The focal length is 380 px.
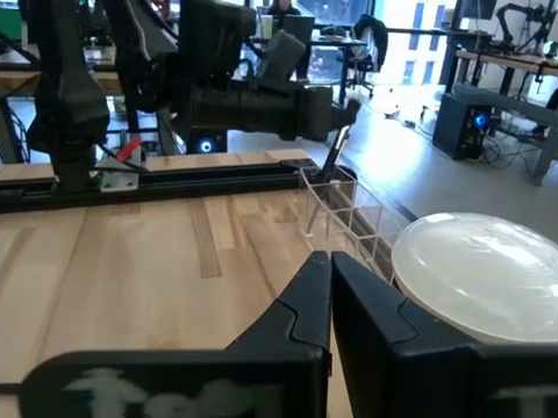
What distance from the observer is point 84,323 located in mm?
365

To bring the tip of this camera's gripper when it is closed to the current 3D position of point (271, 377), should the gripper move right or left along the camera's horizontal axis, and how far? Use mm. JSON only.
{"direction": "left", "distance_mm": 17}

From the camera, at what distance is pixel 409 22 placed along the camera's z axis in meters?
4.35

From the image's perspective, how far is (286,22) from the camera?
357.7 cm

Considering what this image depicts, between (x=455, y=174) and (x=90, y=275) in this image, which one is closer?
(x=90, y=275)

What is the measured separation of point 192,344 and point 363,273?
0.29 m

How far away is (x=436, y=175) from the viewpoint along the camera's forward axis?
2821 millimetres

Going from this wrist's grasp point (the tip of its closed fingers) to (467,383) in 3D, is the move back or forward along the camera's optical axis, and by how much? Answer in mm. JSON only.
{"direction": "back", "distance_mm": 70}

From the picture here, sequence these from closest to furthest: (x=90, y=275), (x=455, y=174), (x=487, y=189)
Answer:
(x=90, y=275) → (x=487, y=189) → (x=455, y=174)

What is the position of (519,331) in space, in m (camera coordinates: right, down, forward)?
(0.098, 0.050, 0.149)

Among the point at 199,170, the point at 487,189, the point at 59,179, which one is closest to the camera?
the point at 59,179

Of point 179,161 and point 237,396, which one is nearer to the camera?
point 237,396

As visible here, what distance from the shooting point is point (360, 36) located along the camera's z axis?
14.665 ft

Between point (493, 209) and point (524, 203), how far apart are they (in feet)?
0.93

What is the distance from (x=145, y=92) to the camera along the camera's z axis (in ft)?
1.34

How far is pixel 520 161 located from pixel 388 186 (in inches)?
56.24

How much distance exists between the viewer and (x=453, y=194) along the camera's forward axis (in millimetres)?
2535

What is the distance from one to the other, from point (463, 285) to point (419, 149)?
3461 millimetres

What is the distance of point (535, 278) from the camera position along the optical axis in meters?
0.16

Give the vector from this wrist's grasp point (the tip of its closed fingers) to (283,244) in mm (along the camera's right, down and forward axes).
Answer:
(-11, 28, 382)

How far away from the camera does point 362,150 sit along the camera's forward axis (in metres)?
3.27

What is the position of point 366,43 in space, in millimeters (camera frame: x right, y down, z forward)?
(1055, -1988, 4456)

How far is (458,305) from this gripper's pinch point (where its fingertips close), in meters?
0.08

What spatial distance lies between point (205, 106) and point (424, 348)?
37.7 centimetres

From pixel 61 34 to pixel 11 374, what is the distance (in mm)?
374

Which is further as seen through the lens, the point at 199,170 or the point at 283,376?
the point at 199,170

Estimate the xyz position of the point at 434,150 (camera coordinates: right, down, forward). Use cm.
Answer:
(140.6, -53.3, 334.3)
